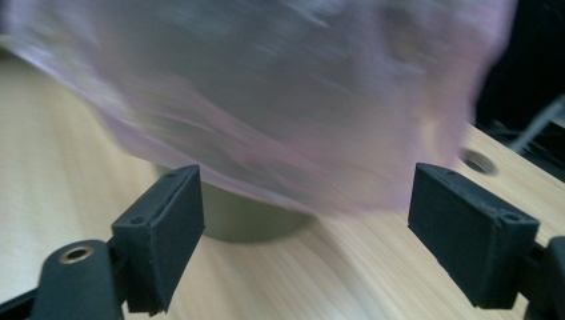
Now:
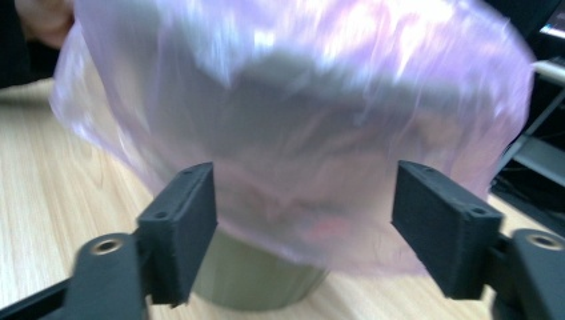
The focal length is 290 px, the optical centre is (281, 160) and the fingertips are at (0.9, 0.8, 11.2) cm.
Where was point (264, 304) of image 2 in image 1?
[252, 236]
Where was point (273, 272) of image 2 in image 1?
[260, 211]
